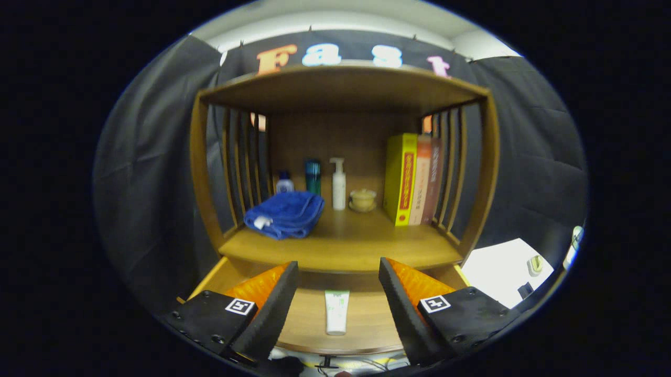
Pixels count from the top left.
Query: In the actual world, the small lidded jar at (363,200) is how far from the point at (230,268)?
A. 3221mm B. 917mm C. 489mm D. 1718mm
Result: C. 489mm
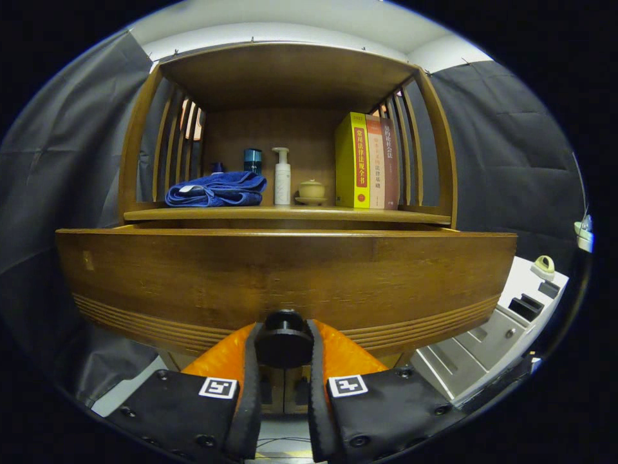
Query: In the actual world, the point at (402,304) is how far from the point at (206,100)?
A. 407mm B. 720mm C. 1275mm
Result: B. 720mm
